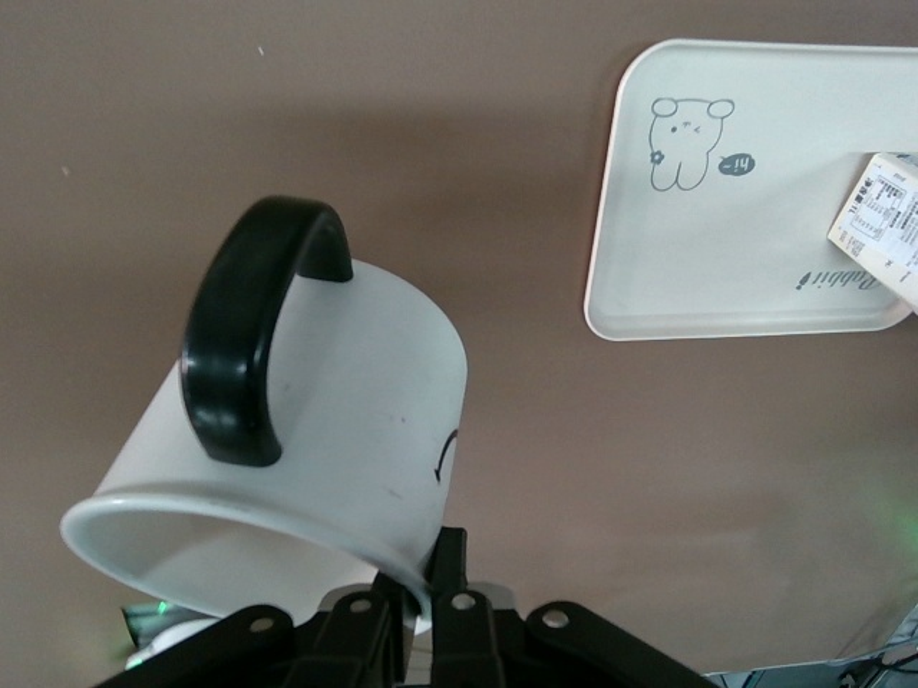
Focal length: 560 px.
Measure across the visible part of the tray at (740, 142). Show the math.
Real span ≈ 22.4 cm
Opposite edges: (747, 334), (758, 43)
Apparent span = √((758 − 747)² + (334 − 43)²) = 291 px
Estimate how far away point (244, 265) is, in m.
0.107
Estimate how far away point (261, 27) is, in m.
0.317
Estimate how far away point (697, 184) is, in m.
0.402
